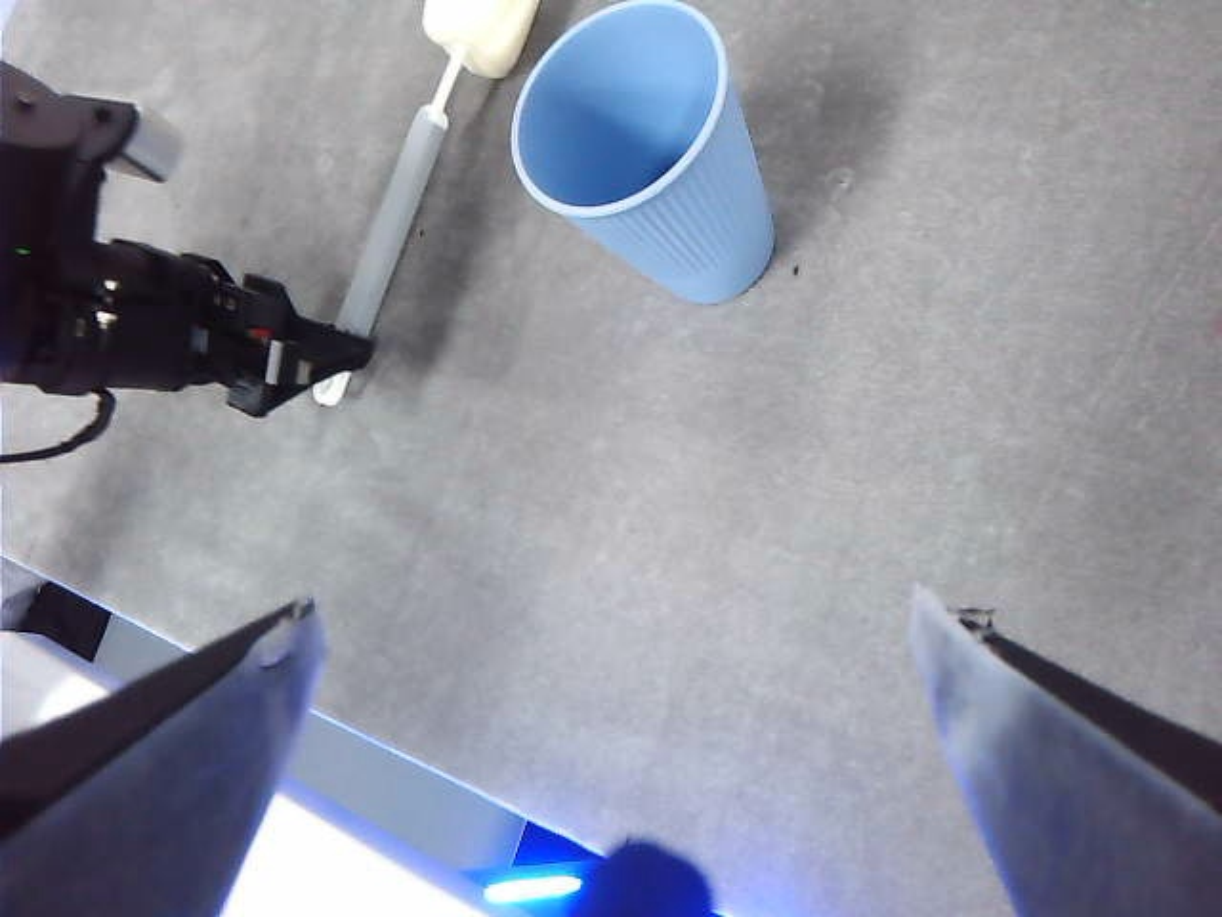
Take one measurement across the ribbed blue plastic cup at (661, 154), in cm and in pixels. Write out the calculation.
Physical size ≈ 8.0 cm
Edges: (531, 192), (747, 130)
Apparent size = √((747 - 531)² + (192 - 130)²) = 225 px
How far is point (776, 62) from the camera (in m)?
0.404
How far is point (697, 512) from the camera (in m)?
0.365
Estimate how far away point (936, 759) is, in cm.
30.5
